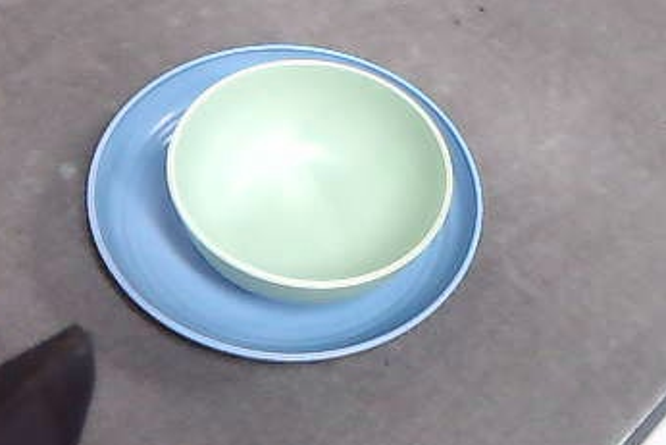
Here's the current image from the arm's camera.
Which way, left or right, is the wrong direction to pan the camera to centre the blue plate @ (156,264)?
Right

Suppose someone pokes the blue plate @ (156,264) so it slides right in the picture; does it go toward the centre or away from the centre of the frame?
Toward the centre

